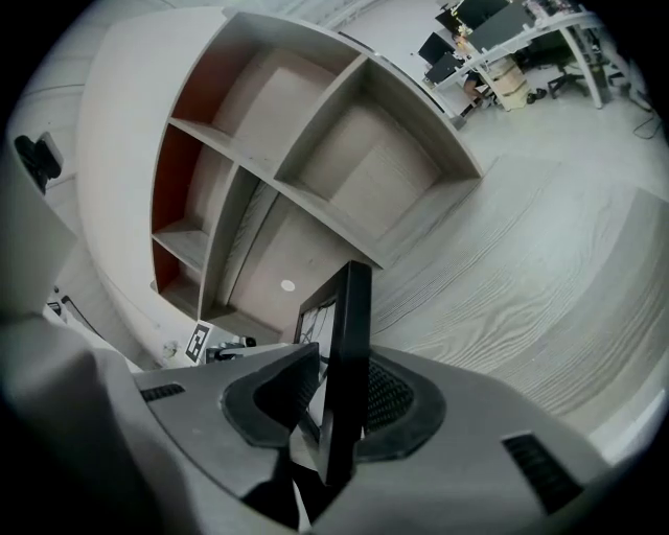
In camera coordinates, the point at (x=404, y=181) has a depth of 37.6 centimetres.
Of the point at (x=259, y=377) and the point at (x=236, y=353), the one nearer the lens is the point at (x=259, y=377).
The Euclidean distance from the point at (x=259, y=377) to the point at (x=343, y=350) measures 4.7 centimetres.
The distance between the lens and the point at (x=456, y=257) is 27.5 centimetres.
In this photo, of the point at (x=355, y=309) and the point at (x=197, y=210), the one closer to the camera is the point at (x=355, y=309).
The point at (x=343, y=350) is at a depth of 8.5 centimetres.
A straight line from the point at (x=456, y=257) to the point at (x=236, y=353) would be 39.4 centimetres long.
